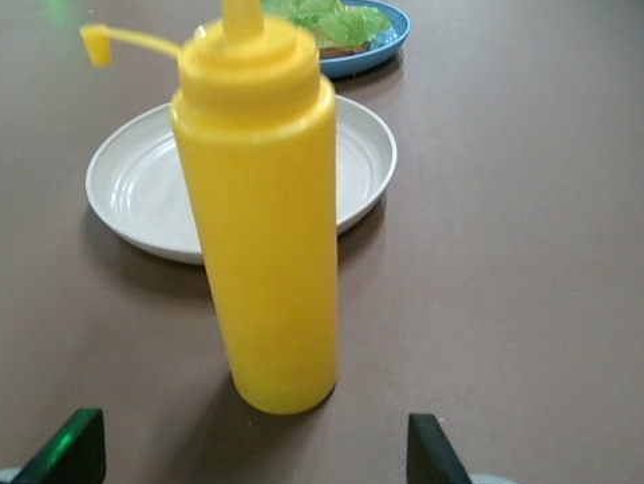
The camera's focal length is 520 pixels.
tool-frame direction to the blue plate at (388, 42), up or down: up
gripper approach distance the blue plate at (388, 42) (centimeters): 34.4
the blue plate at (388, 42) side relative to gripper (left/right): right
